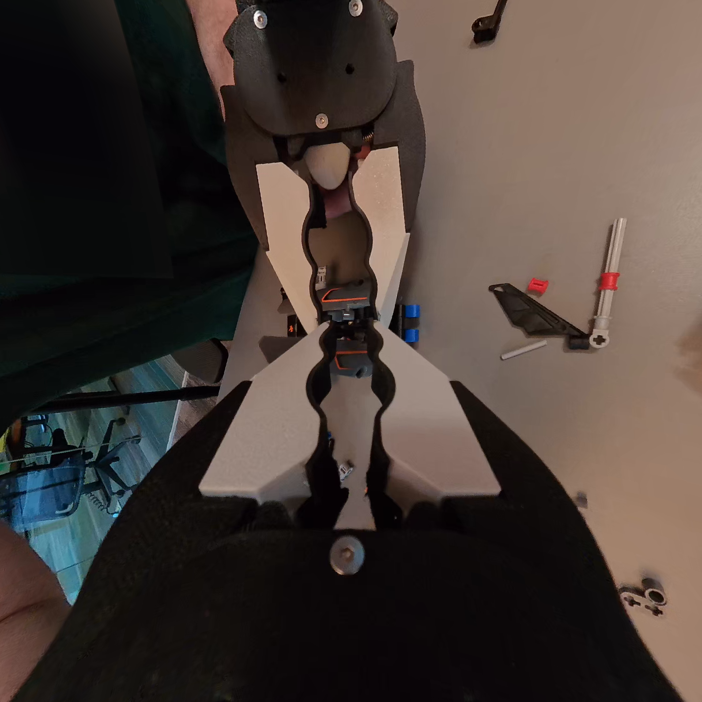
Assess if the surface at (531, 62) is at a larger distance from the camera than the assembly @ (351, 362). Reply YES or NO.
YES

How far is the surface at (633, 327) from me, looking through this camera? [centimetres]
14.2 centimetres

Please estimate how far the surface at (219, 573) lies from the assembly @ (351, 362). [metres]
0.102 metres

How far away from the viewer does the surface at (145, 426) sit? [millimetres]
2345 millimetres

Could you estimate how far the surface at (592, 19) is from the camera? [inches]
6.1 inches

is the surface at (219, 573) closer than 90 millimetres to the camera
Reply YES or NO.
YES

